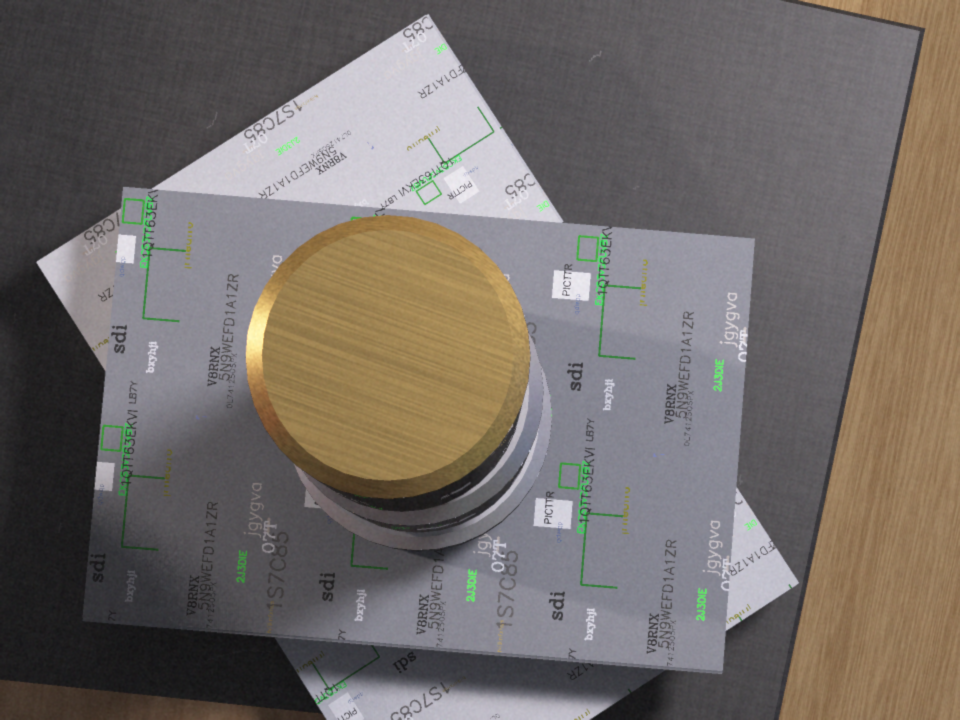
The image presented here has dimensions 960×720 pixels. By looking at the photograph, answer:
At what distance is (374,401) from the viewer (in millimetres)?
615

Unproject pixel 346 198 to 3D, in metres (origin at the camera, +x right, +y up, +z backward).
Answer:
(-0.046, 0.055, -0.916)

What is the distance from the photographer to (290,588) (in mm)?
878

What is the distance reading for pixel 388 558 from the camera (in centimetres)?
87.9

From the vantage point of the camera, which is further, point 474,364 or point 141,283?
point 141,283

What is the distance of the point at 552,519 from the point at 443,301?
273 millimetres

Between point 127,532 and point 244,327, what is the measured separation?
7.8 cm

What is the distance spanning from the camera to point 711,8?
95.3cm

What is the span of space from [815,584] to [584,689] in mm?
740

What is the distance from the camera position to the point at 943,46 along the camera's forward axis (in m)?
1.65

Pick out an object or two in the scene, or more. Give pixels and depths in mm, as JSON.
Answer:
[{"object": "book", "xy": [517, 588], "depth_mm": 878}]

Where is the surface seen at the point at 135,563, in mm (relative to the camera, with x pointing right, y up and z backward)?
(-113, -67, -879)

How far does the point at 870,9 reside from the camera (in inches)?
65.03

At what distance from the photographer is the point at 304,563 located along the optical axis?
0.88 metres

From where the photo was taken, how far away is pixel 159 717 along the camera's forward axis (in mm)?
932

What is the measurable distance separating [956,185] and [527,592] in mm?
834

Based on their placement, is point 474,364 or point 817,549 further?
point 817,549

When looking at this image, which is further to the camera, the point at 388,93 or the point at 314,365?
the point at 388,93
